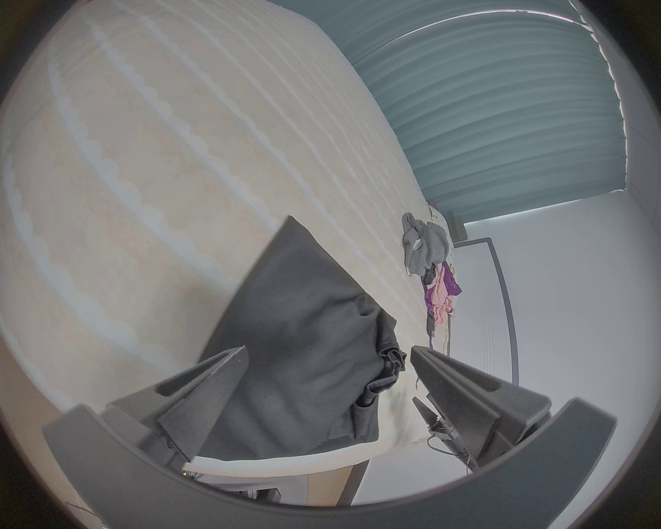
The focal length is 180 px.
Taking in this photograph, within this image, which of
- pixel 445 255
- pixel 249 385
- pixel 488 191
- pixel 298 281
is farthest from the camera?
pixel 488 191

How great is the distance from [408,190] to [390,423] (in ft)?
2.785

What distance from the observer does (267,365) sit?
0.133 m

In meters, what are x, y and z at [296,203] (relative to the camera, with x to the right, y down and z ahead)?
(-0.040, -0.074, 0.206)

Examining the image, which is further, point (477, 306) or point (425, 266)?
point (477, 306)

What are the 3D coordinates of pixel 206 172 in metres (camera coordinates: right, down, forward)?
(-0.109, -0.082, 0.127)

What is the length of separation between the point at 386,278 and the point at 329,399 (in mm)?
258

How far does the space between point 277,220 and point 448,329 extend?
124.0 cm

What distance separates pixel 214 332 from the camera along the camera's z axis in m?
0.115

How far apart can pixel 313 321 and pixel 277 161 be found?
0.188 metres

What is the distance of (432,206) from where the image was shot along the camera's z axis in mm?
1496

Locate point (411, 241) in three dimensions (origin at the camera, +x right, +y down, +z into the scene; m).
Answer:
(0.238, -0.070, 0.493)

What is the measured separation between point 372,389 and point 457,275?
4.458 ft

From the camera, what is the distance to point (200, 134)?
0.122m

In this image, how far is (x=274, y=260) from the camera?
15.8 cm

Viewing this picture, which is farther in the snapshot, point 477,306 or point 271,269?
point 477,306

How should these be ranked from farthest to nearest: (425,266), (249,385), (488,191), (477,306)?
(488,191) → (477,306) → (425,266) → (249,385)

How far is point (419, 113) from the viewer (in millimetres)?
1001

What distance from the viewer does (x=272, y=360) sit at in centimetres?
13.7

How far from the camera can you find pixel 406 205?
648mm

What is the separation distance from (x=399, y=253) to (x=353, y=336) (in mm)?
311

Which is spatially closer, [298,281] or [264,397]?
[264,397]

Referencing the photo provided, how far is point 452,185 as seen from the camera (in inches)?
52.65
